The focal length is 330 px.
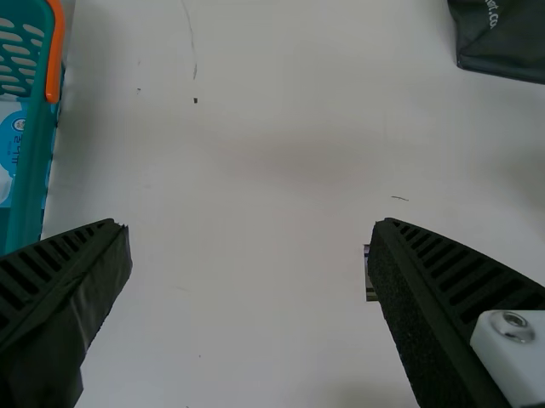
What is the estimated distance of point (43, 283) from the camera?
0.078 m

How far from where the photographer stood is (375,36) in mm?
439

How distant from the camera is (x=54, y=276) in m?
0.080

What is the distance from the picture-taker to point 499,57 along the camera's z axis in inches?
17.35

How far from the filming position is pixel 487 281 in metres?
0.079

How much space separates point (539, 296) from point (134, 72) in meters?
0.378

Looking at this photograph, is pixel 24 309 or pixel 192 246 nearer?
pixel 24 309

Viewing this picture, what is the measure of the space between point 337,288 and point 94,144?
11.19 inches

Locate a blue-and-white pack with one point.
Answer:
(10, 162)

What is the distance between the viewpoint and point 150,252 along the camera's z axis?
12.30 inches

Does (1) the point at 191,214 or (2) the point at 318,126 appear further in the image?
(2) the point at 318,126

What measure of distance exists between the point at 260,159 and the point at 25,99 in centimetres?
30.7

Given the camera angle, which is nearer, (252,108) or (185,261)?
(185,261)

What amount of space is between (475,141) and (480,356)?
44.9 cm

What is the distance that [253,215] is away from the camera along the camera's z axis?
1.130 ft

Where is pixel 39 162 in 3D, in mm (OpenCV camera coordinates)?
(-193, -30, 272)

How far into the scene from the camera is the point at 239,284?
0.325m

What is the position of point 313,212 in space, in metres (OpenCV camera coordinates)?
(0.045, 0.014, 0.361)
